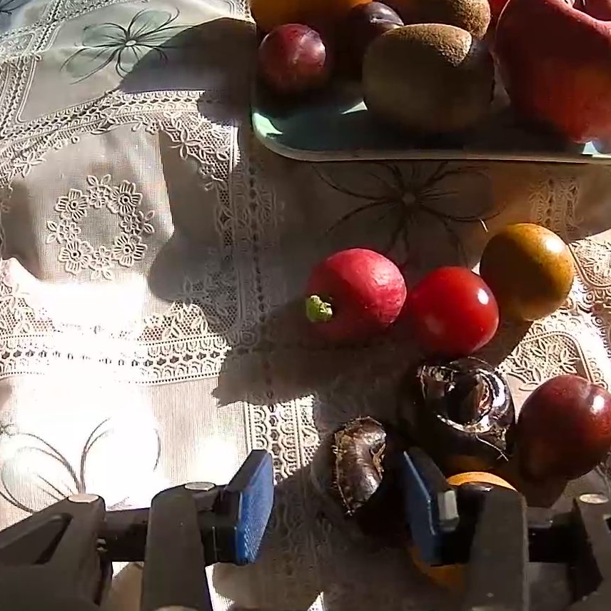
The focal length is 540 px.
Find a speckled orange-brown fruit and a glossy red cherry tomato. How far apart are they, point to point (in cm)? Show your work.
Speckled orange-brown fruit: at (527, 270), depth ≈ 18.8 cm
Glossy red cherry tomato: at (452, 309), depth ≈ 18.5 cm
Difference across the image ≈ 3.4 cm
Depth difference = 18.8 - 18.5 = 0.3 cm
Total distance = √(difference across the image² + depth difference²) = √(3.4² + 0.3²) = 3.4 cm
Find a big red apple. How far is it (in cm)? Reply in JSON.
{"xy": [569, 56], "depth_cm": 18.4}
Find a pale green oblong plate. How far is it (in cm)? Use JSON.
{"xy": [316, 134], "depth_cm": 22.3}
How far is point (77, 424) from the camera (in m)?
0.169
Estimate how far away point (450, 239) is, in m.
0.224
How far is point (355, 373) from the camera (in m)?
0.197
